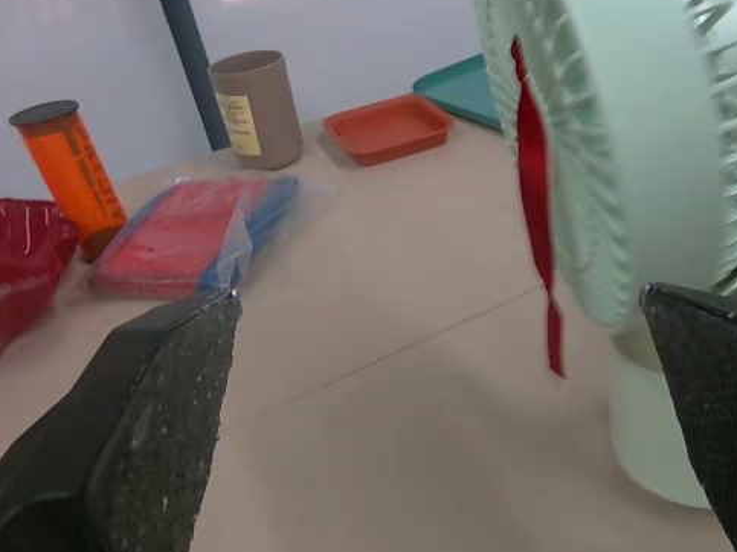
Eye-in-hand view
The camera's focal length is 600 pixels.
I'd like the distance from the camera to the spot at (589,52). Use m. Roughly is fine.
0.12 m, roughly.
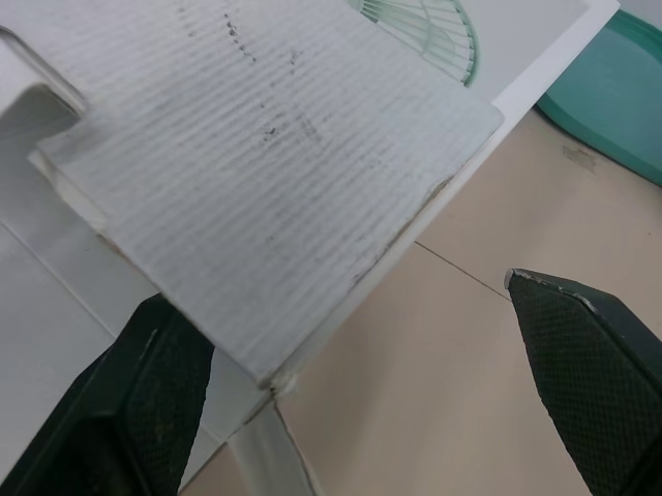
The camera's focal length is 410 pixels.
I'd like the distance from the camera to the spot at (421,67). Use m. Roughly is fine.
0.10 m, roughly.
